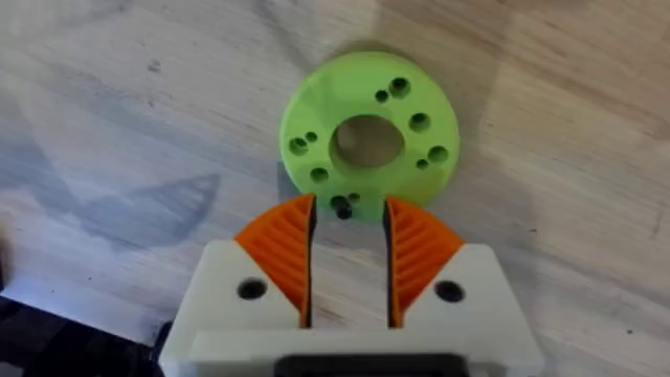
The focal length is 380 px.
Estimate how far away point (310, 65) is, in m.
0.190
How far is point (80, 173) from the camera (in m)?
0.240
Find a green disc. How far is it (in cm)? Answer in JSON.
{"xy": [371, 84], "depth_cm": 17.3}
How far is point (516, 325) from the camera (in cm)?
12.7
